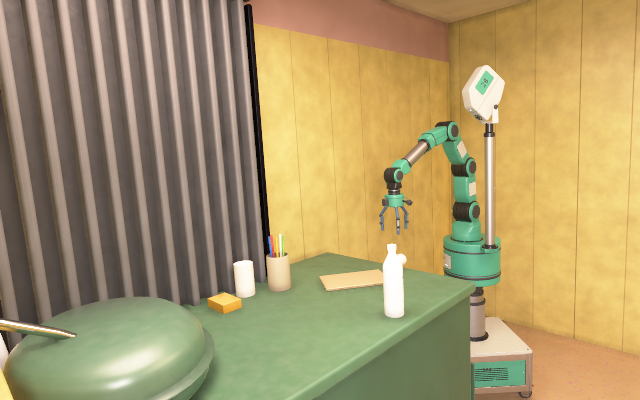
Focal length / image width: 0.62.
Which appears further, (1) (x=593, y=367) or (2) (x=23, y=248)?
(1) (x=593, y=367)

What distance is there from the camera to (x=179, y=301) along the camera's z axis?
5.666 feet

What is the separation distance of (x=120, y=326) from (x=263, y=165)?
1.06 metres

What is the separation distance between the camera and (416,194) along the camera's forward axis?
326.6cm

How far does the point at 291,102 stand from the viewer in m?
2.29

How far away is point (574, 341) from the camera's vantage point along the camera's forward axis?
10.092ft

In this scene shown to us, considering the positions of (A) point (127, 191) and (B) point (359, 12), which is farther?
(B) point (359, 12)

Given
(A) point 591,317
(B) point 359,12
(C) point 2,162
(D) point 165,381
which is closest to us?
(D) point 165,381

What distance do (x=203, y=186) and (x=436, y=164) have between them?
2.28 m

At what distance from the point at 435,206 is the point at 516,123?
0.92m

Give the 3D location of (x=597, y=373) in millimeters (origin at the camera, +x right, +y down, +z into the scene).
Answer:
(1834, 1147, 2657)

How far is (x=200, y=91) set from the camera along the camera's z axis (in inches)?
71.47

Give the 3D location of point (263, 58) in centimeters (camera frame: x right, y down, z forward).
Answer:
(-30.1, -75.3, 213.8)

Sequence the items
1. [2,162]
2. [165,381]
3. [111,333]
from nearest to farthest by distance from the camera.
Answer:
1. [165,381]
2. [111,333]
3. [2,162]

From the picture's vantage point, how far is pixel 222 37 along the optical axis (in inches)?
71.59

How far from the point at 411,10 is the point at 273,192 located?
1899mm

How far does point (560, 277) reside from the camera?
3.12m

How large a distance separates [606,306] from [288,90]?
9.003 feet

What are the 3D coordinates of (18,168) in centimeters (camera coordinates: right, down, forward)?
(-98.3, -10.3, 131.1)

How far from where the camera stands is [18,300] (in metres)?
1.38

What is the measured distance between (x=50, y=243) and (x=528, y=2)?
3.40 metres

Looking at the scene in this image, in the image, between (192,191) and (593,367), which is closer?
(192,191)

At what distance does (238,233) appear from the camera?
76.78 inches
